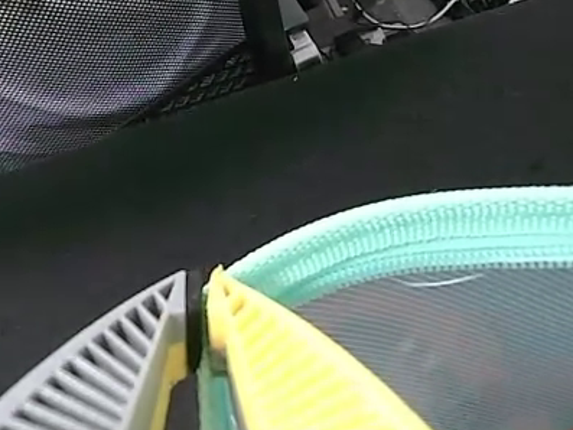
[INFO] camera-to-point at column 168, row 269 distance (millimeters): 364
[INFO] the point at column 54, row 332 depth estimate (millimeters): 370
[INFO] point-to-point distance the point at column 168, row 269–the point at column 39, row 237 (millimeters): 106
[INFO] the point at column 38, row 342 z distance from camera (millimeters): 371
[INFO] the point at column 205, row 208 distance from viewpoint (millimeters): 376
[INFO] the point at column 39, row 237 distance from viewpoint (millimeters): 413
